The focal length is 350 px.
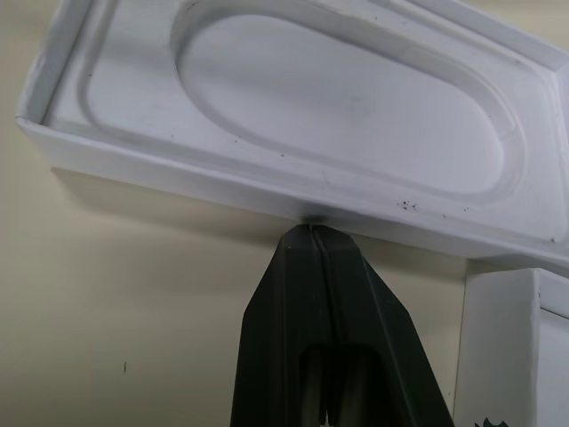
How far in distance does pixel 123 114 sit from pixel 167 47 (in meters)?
0.023

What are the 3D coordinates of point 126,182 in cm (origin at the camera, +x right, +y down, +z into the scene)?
(-4.0, -0.8, 9.2)

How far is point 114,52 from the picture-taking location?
8.5 centimetres

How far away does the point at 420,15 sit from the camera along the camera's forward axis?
127 millimetres

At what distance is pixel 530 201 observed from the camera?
11.9 centimetres

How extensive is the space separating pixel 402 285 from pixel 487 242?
2.7 centimetres

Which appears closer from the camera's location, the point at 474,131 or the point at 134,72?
the point at 134,72

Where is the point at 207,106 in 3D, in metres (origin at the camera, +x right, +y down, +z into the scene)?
(-0.019, -0.029, 0.094)

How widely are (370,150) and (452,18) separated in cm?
7.3

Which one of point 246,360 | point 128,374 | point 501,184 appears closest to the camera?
point 246,360

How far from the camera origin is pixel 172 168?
0.245ft

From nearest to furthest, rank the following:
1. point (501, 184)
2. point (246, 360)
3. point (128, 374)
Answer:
point (246, 360)
point (128, 374)
point (501, 184)

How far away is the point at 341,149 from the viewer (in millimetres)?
102

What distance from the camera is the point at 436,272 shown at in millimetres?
108

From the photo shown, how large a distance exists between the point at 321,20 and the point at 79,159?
0.084 m

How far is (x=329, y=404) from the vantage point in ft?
0.203

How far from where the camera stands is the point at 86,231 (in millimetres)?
86

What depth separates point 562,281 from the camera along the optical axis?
9.4cm

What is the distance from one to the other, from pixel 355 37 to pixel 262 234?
0.074 metres

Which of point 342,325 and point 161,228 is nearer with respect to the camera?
point 342,325

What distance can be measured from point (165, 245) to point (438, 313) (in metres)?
0.083

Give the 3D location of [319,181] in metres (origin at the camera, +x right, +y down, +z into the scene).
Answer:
(0.011, -0.008, 0.093)
